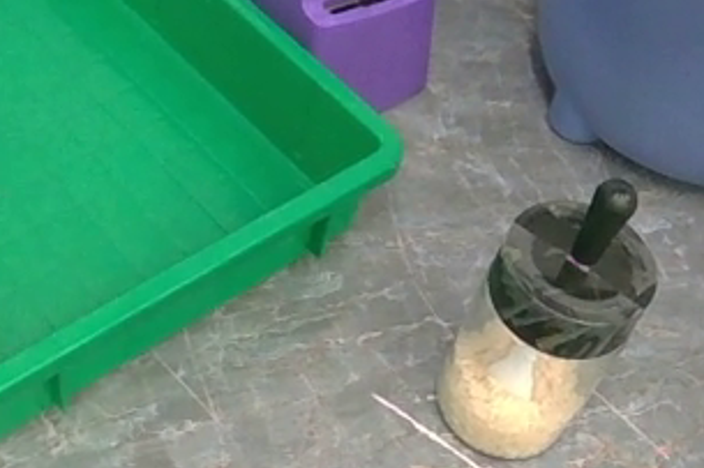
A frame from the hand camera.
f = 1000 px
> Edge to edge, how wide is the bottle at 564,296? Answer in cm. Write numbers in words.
six centimetres
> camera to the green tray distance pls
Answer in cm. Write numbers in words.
fifty-two centimetres
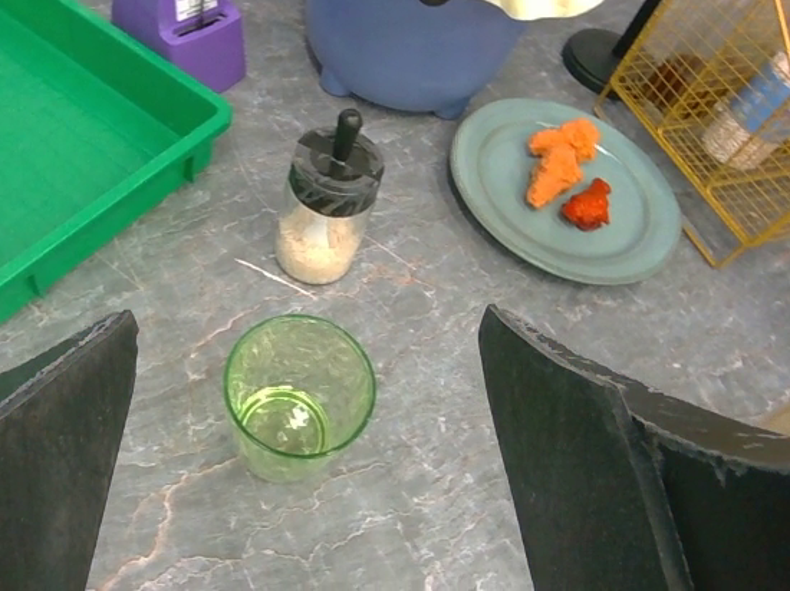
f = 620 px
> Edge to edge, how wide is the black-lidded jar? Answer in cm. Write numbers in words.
six centimetres
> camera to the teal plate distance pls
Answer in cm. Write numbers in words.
fifty-four centimetres
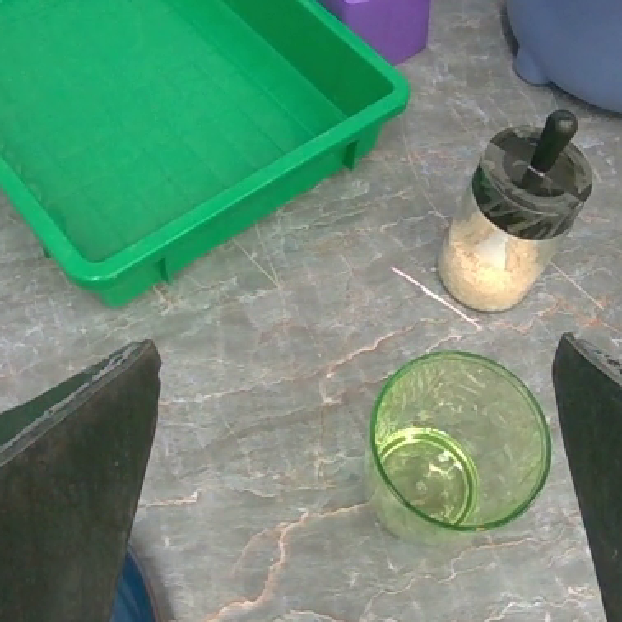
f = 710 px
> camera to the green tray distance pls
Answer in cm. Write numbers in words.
fifty-one centimetres
